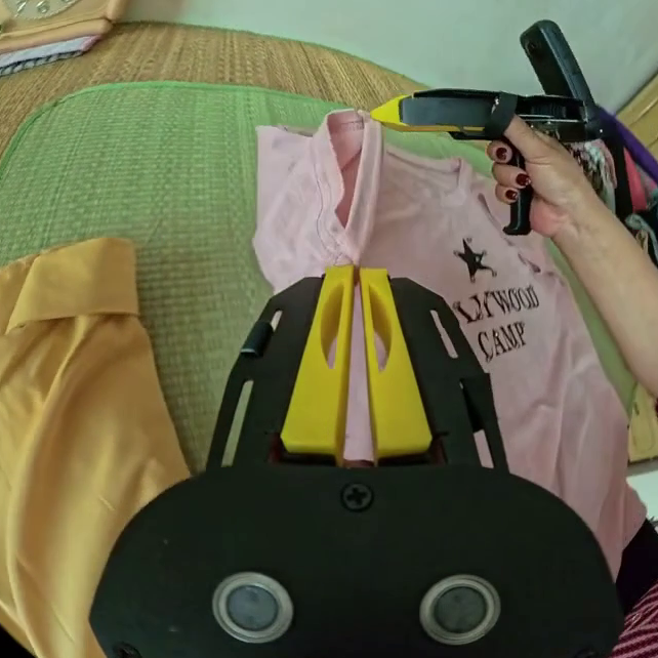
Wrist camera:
| camera depth of the point at <597, 165> (inches) | 16 |
| depth reading for the point at <526, 466> (inches) | 9 |
| the point at <117, 427> depth (inches) | 5 |
| the point at <117, 427> to the point at <530, 192> dist (inches) | 12 |
